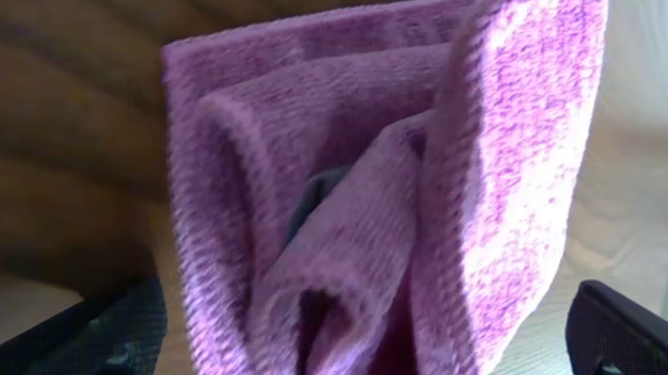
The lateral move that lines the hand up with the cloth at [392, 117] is 0.8 centimeters right.
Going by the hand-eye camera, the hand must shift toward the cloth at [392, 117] up.
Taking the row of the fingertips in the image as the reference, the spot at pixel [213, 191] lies above it.
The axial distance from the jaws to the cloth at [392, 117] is 2.8 centimeters.
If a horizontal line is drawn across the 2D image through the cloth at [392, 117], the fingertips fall below it.
